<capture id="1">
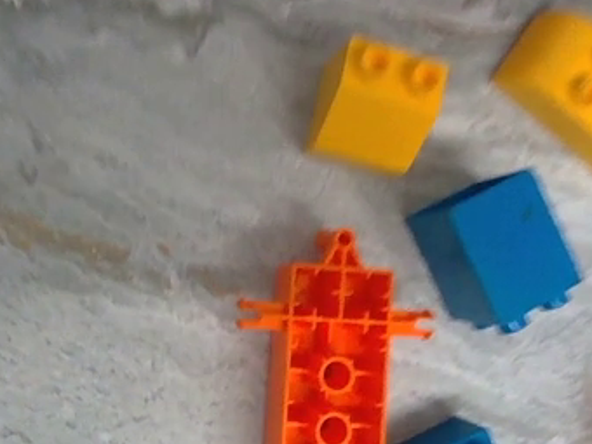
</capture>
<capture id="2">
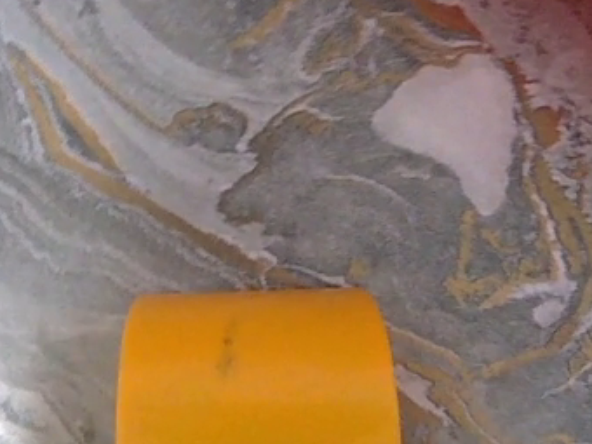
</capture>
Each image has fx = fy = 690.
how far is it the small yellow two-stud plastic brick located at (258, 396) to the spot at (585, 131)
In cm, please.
6.0
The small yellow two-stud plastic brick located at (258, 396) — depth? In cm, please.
7.3
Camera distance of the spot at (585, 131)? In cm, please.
9.8
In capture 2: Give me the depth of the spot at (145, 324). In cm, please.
7.9
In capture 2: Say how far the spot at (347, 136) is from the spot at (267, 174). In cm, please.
1.2
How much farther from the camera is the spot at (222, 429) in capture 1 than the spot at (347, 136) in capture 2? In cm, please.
11.8
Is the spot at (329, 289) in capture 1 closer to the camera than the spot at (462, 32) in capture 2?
No
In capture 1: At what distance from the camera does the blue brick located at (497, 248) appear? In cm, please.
20.6
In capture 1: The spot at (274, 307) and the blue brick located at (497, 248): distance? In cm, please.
6.8
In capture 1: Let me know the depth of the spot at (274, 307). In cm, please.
19.9
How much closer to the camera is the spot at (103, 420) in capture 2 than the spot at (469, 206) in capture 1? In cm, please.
11.3
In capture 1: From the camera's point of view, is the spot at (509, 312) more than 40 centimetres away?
No
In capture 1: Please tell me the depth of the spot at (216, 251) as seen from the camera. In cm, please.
21.6
